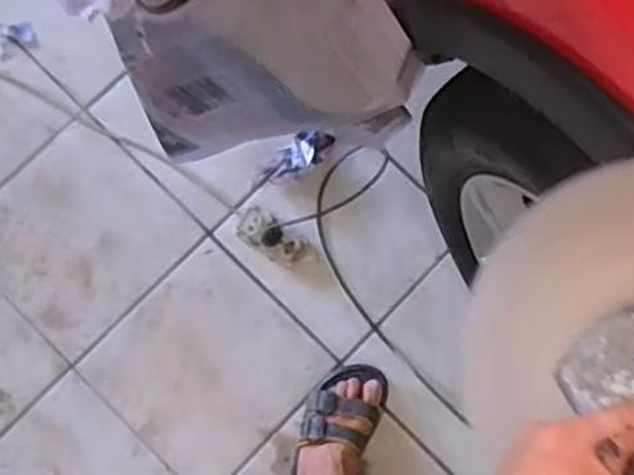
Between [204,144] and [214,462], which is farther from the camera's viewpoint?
[214,462]

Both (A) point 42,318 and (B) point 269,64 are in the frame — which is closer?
(B) point 269,64

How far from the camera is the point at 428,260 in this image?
1.25 meters

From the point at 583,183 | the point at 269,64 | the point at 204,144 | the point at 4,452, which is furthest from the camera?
the point at 4,452

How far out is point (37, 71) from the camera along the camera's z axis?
132.1cm

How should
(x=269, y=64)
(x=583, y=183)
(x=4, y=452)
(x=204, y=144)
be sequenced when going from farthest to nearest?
(x=4, y=452) > (x=204, y=144) > (x=269, y=64) > (x=583, y=183)

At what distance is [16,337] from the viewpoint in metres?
1.25

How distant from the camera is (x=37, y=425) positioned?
1220 mm

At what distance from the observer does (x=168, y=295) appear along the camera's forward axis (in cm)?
126.4

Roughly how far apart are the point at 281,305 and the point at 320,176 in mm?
219

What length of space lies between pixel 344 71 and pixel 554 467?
0.55 meters

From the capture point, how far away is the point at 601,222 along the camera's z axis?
50.5 cm

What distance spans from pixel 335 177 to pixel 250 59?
1.691 ft

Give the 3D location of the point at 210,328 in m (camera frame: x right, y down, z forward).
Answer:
(-0.171, 0.147, 1.258)

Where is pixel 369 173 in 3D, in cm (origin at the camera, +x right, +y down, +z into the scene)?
(8.5, -10.3, 126.5)

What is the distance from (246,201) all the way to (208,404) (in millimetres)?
331

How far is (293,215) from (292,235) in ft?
0.11

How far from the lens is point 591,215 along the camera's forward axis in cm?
51.0

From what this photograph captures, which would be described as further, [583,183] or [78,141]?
[78,141]

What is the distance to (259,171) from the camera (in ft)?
4.21

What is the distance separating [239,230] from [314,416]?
318mm

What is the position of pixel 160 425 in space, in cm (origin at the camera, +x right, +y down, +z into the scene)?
(-24.6, 29.6, 123.0)

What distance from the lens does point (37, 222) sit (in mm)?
1280
